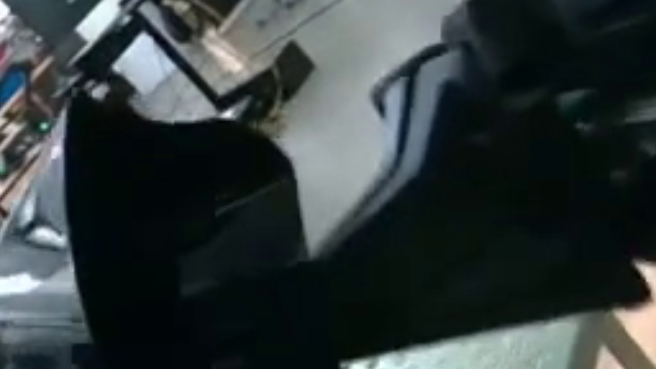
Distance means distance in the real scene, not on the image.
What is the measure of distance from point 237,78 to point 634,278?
14.140 ft

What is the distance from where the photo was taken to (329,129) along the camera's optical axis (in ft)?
11.562

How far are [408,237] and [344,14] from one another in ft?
15.256

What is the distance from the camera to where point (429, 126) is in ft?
0.563

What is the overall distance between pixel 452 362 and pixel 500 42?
186 mm

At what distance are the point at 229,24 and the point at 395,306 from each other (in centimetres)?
468.4

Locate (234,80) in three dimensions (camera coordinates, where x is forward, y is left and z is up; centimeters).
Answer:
(438.8, 49.7, 53.3)

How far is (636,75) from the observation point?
15.8 centimetres

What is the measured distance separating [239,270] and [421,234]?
3.6cm

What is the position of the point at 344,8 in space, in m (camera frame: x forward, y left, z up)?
(4.785, -0.060, 0.944)

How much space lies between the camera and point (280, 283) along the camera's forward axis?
0.572ft

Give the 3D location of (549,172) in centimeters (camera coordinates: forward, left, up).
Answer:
(16.7, -3.9, 0.1)

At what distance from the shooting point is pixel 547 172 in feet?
0.548

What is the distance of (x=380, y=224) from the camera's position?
0.563ft

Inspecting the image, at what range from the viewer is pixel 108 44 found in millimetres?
3967

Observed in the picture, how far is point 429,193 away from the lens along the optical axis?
0.556 ft

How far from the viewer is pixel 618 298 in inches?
6.73

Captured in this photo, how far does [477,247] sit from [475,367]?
15.4 cm
